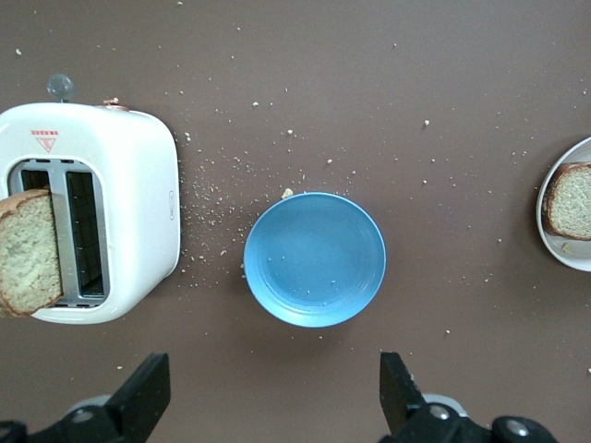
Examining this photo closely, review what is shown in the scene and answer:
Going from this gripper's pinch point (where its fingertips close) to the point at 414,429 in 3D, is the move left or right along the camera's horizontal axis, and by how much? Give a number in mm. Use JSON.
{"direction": "right", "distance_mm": 42}

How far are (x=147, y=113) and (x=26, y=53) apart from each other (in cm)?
16.4

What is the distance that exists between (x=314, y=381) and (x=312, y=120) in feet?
1.320

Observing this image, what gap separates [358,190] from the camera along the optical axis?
501 mm

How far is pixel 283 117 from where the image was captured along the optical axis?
0.478 meters

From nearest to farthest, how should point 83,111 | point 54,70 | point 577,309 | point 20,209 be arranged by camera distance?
point 20,209
point 83,111
point 54,70
point 577,309

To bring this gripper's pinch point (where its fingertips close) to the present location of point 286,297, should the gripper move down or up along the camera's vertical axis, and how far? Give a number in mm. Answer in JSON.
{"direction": "down", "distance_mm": 45}

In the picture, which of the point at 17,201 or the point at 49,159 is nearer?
the point at 17,201

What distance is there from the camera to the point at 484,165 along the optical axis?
0.495m

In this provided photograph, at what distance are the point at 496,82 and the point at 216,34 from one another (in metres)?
0.371

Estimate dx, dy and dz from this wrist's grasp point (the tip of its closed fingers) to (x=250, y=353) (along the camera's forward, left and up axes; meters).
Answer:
(0.394, 0.064, -0.137)

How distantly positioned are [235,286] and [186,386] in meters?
0.193

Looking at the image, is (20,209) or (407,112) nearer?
(20,209)

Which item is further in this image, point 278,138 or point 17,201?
point 278,138

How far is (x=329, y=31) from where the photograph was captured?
1.491 ft

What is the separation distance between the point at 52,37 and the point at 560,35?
0.650m

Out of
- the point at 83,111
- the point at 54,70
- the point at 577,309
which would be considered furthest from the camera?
the point at 577,309

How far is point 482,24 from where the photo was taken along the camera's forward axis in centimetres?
45.4

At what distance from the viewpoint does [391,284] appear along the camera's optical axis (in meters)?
0.535

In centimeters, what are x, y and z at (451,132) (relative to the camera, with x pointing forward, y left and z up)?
(48.4, -20.7, 12.7)

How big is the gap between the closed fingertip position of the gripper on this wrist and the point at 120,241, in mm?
252

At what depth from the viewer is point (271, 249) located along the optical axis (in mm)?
511

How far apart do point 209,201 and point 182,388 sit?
0.309 metres

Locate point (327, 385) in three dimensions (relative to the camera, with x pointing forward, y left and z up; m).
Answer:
(0.574, -0.046, -0.257)

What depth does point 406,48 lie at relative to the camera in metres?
0.460

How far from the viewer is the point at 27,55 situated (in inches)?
17.89

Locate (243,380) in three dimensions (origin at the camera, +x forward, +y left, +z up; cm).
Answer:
(57.0, 8.8, -24.8)
